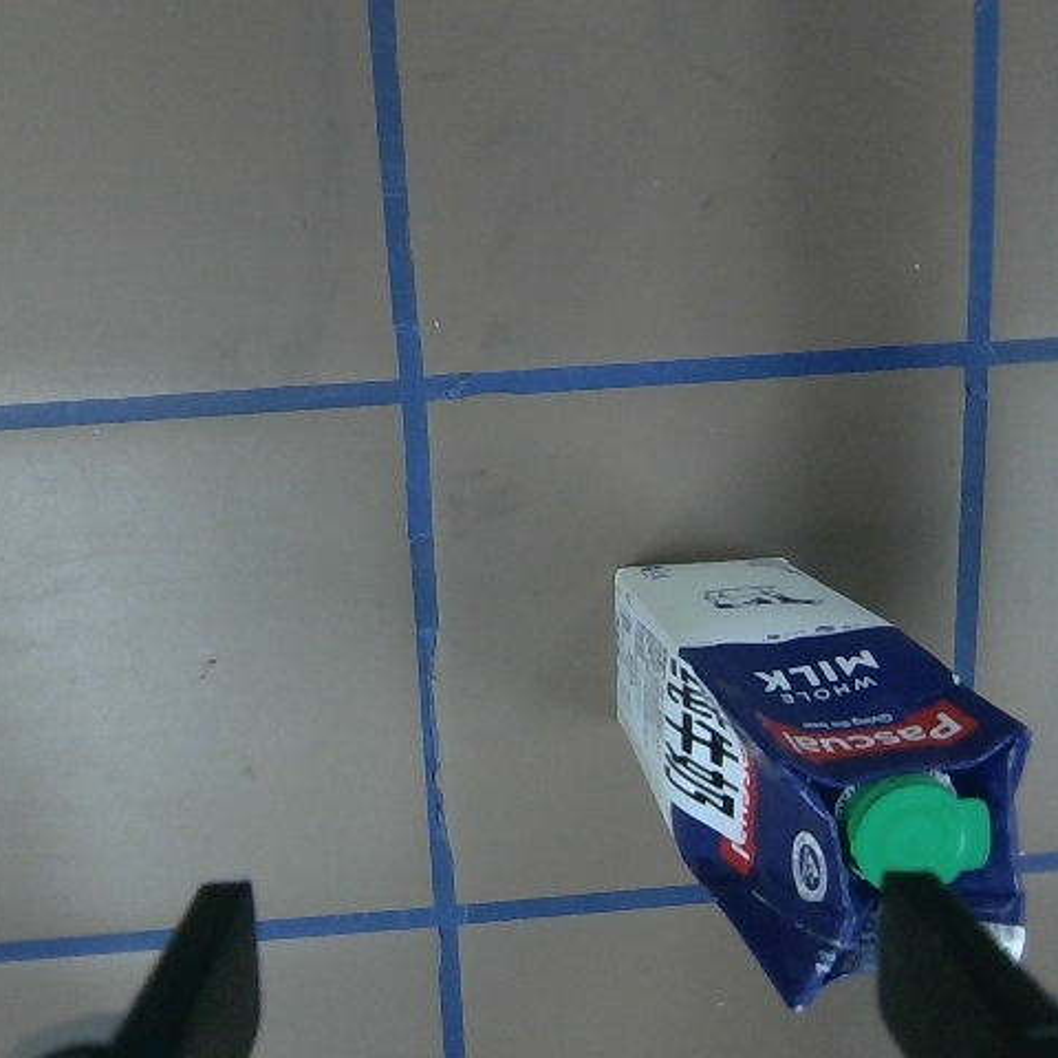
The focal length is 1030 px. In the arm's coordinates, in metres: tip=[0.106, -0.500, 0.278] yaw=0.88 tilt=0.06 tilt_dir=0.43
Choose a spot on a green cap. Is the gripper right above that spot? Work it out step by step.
Green cap: at (909, 825)
Spot straight below the gripper: (480, 576)
Error right in the image ≈ 0.098 m
Error up in the image ≈ -0.032 m
Image right, in the arm's axes = (cos(yaw), sin(yaw)) = (cos(0.88), sin(0.88)) = (0.637, 0.771)
Image up, in the arm's axes = (-sin(yaw), cos(yaw)) = (-0.771, 0.637)
Move = error right × image right + error up × image up = 0.098 × (0.637, 0.771) + (-0.032) × (-0.771, 0.637) = (0.087, 0.055) m
Goal = tip + move = (0.106, -0.500) + (0.087, 0.055) = (0.193, -0.445) m
Length of the move = √(0.087² + 0.055²) = 0.103 m
Lined up (within 0.02 m)? 0.103 ≥ 0.02, so no
